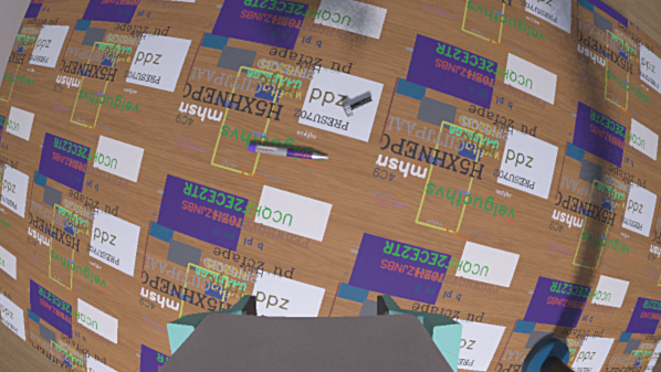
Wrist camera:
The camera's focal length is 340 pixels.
measured distance the bolt near (355, 105) to the pen near (284, 151)	0.11 meters
lens-to-pen near (284, 151) distance	0.42 meters
depth of the bolt near (355, 105)	0.41 meters
point (514, 166) z distance from camera	0.42 meters
depth reading for point (581, 242)	0.42 meters
point (111, 275) z-depth	0.44 meters
depth reading for point (448, 237)	0.43 meters
point (514, 166) ↔ point (523, 330) distance	0.26 meters
